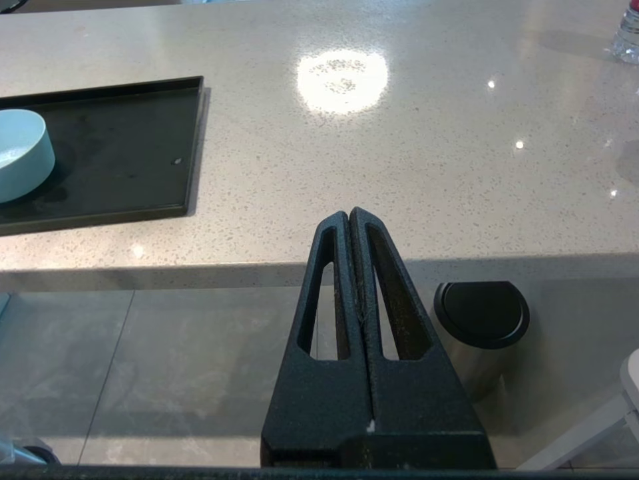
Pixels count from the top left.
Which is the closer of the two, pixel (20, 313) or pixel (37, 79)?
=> pixel (37, 79)
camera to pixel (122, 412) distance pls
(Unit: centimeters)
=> 112.0cm
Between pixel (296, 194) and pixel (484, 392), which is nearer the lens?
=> pixel (296, 194)
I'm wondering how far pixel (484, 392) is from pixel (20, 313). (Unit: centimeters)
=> 139.4cm
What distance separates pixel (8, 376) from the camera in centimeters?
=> 119.1cm
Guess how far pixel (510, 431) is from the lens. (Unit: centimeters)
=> 106.1cm
